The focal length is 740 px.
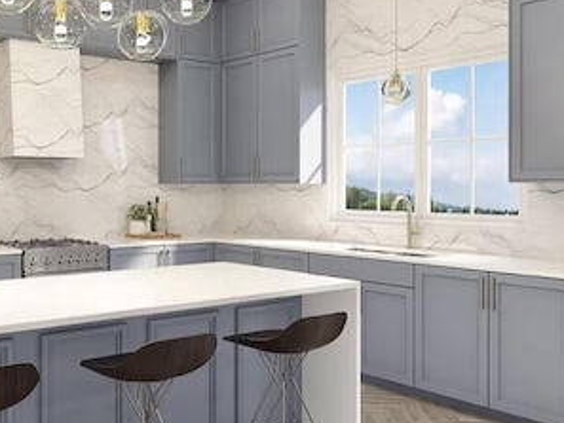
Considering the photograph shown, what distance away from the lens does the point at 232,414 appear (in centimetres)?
344

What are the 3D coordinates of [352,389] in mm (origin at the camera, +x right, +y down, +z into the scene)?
(312, 827, 3570)

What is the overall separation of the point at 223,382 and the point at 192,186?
3439 millimetres

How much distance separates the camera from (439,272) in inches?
179

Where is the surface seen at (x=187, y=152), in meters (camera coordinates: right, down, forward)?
(-0.81, -0.50, 6.22)

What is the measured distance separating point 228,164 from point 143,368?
4001 millimetres

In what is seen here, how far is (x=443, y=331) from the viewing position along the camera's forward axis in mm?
4550

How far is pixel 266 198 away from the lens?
6.43m

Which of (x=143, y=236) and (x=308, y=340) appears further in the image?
(x=143, y=236)

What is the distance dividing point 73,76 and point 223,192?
6.59ft

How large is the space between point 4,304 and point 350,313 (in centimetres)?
164

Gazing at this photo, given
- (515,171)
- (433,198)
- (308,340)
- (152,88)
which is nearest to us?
(308,340)

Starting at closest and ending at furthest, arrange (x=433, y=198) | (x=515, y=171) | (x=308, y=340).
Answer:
(x=308, y=340) → (x=515, y=171) → (x=433, y=198)

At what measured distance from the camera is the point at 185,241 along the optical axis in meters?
5.80

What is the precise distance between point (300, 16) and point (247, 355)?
10.2 feet

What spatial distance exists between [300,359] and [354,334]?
0.29 meters

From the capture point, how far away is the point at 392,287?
4.79m

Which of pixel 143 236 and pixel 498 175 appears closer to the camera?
pixel 498 175

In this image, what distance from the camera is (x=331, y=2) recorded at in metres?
5.86

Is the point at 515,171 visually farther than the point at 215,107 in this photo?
No

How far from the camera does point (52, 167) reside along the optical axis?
5.63m

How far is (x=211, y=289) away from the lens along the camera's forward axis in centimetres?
309

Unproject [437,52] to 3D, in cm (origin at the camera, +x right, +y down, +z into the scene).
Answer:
(103, -108, 522)
